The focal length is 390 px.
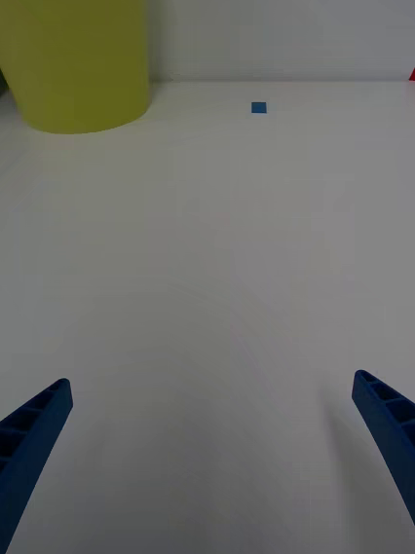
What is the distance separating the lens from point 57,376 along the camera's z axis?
204 millimetres

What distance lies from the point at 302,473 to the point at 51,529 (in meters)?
0.107

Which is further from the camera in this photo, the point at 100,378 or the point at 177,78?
the point at 177,78

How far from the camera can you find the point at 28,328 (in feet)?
0.750

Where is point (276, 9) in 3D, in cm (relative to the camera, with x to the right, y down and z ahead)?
(8.9, -34.9, 49.3)

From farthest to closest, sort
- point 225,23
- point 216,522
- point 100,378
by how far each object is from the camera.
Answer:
1. point 225,23
2. point 100,378
3. point 216,522

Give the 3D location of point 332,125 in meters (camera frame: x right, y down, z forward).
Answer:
(0.145, -0.176, 0.440)

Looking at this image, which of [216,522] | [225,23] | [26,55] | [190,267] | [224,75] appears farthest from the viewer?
[224,75]

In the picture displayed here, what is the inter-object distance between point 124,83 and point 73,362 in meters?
0.334

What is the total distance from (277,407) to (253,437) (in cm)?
2.0

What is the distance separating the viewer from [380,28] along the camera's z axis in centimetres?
50.5

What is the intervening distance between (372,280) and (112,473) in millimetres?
193

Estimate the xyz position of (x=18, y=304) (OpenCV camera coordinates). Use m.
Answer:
(-0.121, 0.017, 0.244)

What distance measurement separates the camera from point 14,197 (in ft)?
1.110

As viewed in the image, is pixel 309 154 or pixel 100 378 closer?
pixel 100 378

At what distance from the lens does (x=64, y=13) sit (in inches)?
13.70

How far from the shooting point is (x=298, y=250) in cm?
27.7

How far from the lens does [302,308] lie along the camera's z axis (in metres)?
0.237

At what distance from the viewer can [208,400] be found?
193 millimetres

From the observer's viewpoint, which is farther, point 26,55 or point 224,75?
point 224,75

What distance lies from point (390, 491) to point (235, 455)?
0.067 m

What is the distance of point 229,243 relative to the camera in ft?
0.933

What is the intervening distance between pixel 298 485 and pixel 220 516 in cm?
3.6
